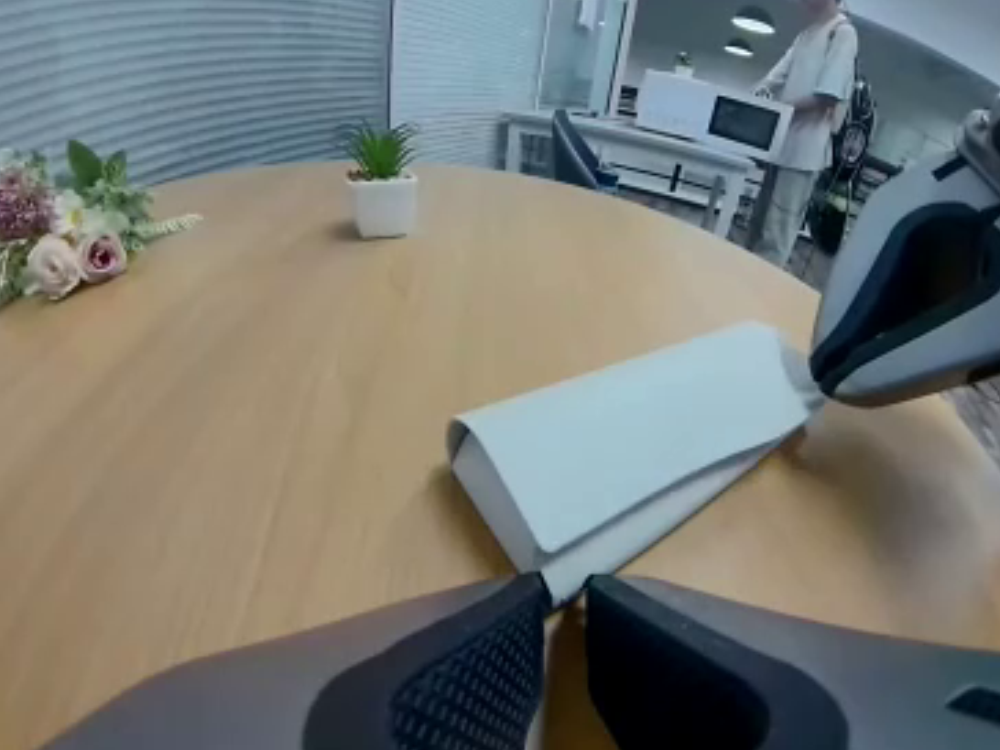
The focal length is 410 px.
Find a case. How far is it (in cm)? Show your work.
Position in the image: (630, 451)
Endpoints: (598, 370), (691, 516)
Size in the image = √((691 - 598)² + (516 - 370)²) = 173 px
Real size ≈ 6.1 cm
Distance = focal length × real size / size in the image = 410 × 6.1 / 173 = 14.5 cm
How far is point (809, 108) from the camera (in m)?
1.420
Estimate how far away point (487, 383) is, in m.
0.187
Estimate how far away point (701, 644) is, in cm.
7.1
